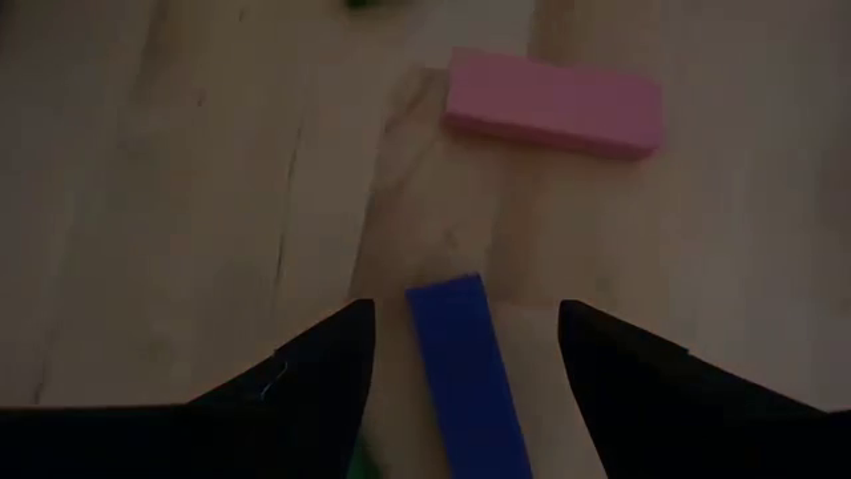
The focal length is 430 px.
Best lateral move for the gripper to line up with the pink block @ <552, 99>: right.
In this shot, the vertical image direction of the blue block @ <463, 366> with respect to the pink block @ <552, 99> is down.
